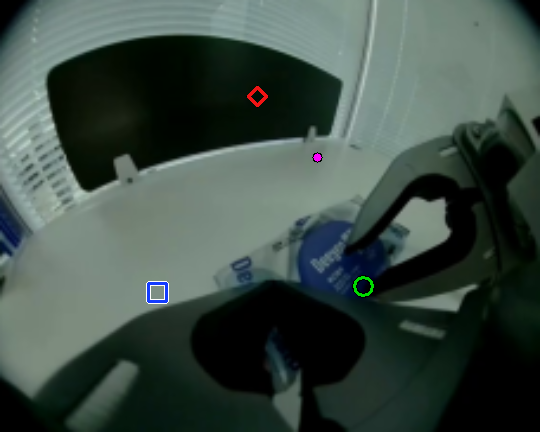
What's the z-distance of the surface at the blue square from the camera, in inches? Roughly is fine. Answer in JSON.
{"answer_in": 4}

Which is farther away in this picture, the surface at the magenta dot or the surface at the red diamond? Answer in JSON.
{"answer": "surface at the magenta dot"}

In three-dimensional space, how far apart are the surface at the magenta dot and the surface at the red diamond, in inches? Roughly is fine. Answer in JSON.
{"answer_in": 9}

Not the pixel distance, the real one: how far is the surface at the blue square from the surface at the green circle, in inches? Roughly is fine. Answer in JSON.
{"answer_in": 8}

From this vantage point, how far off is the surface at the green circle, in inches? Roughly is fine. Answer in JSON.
{"answer_in": 4}

